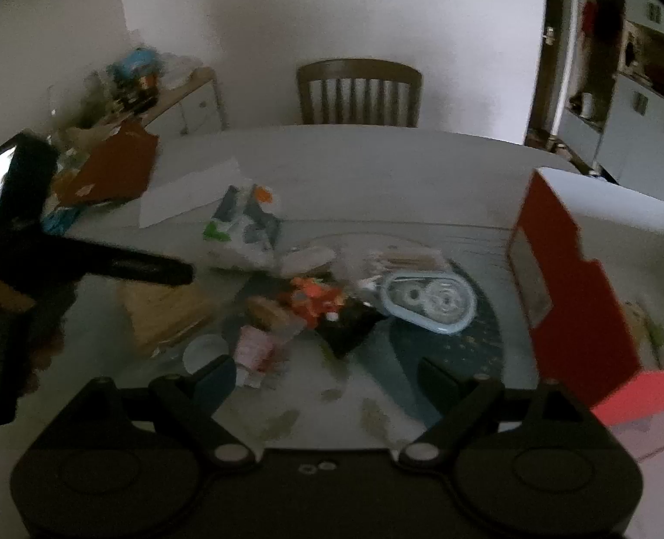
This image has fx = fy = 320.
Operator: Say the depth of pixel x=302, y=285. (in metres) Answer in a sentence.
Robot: Seen from the camera, pixel x=302, y=285 lies at a depth of 0.243 metres.
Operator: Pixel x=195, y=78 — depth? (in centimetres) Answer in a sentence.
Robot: The distance from the camera to pixel x=195, y=78 is 97.1 centimetres.
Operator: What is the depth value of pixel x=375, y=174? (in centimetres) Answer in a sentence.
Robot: Pixel x=375, y=174 sits 43.1 centimetres from the camera.
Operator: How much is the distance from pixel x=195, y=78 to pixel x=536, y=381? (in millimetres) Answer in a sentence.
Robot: The straight-line distance between pixel x=195, y=78 and pixel x=536, y=381 is 1295 millimetres.
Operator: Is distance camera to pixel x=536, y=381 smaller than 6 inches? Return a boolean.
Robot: false
